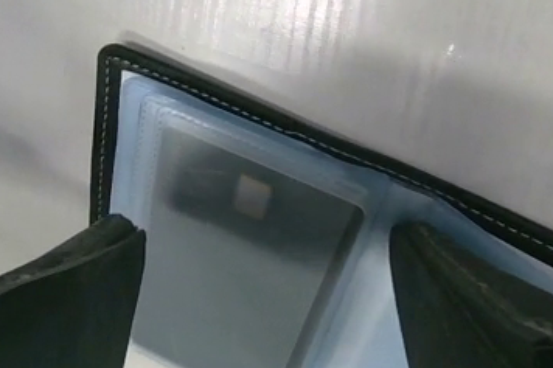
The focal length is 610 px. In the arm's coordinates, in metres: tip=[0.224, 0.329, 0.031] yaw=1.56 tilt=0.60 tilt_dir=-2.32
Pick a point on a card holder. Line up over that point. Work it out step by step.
Card holder: at (269, 216)
Where the gripper would land: (286, 208)
Offset right in the picture ≈ -0.005 m
Offset up in the picture ≈ -0.004 m
Picture right, in the arm's axes = (cos(yaw), sin(yaw)) = (cos(1.56), sin(1.56)) = (0.011, 1.000)
Picture up, in the arm's axes = (-sin(yaw), cos(yaw)) = (-1.000, 0.011)
Move = offset right × picture right + offset up × picture up = -0.005 × (0.011, 1.000) + (-0.004) × (-1.000, 0.011) = (0.004, -0.005) m
Target = tip + move = (0.224, 0.329) + (0.004, -0.005) = (0.228, 0.324) m
Length of the move = √(0.004² + (-0.005)²) = 0.006 m
Lined up before moving (within 0.02 m)? 0.006 < 0.02, so yes
